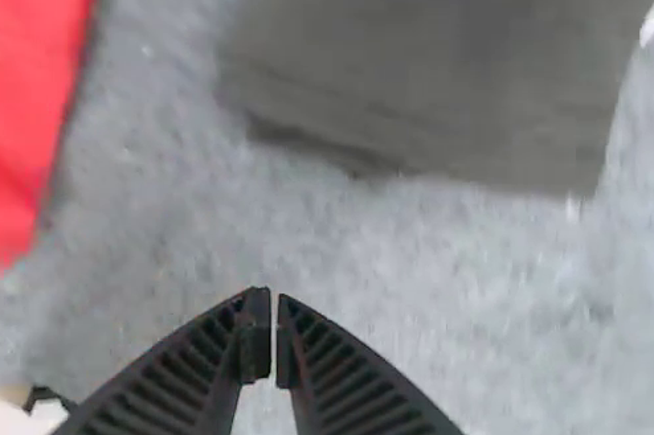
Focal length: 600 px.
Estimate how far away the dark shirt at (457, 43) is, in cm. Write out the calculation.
True size ≈ 15.5 cm
Edge pixels: (224, 43), (637, 43)
Apparent size = 637 - 224 = 413 px
Depth = focal length × true size / apparent size = 600 × 15.5 / 413 = 22.5 cm
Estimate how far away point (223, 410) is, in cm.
10.6
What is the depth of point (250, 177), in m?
0.253
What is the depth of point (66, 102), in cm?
23.3
